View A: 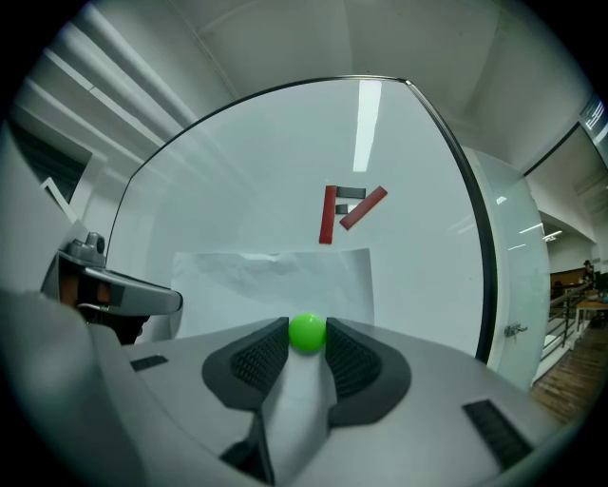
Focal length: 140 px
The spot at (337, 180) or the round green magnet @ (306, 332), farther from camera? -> the spot at (337, 180)
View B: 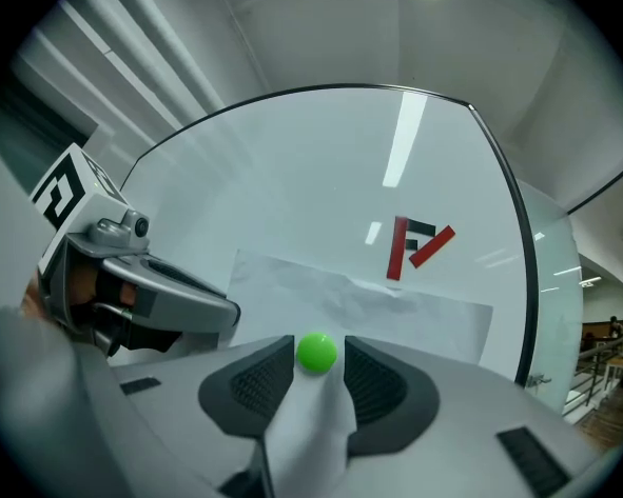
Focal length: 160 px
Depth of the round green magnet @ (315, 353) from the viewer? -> ~10.4 cm
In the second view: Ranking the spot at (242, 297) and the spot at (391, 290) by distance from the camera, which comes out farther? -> the spot at (242, 297)
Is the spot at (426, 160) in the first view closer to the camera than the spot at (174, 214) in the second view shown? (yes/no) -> yes
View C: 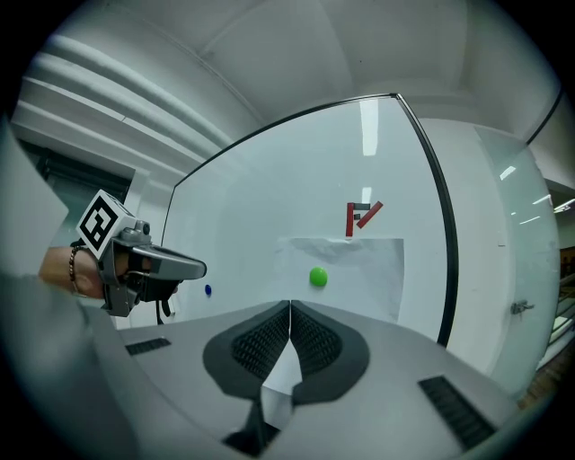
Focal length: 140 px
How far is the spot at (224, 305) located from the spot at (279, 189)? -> ~32.2 cm
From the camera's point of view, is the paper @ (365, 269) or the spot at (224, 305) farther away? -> the spot at (224, 305)
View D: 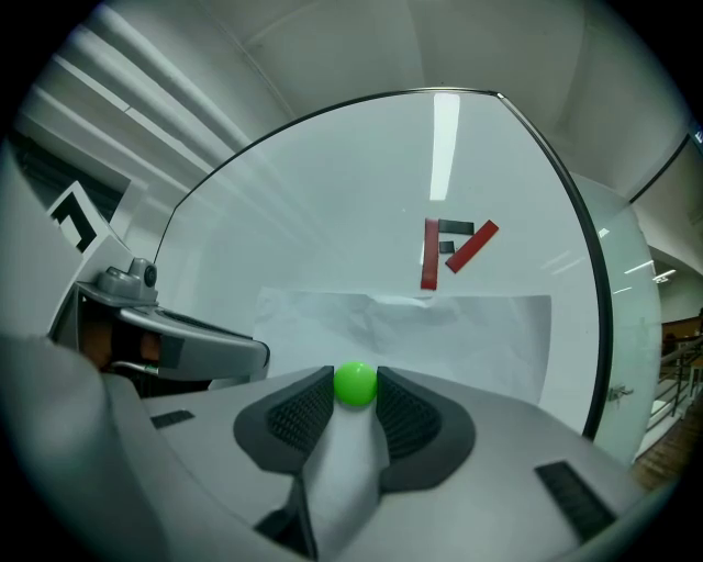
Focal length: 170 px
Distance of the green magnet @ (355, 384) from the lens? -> ~10.8 cm
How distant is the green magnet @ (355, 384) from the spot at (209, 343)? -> ~9.9 cm
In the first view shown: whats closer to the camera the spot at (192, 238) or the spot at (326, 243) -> the spot at (326, 243)
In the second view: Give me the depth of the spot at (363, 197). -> ~14.3 cm
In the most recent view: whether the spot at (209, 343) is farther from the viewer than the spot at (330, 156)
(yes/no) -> no
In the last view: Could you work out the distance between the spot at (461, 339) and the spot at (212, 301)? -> ~27.7 cm
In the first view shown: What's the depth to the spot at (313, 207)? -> ~13.1 cm
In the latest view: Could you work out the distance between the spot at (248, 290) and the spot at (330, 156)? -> ~19.1 cm
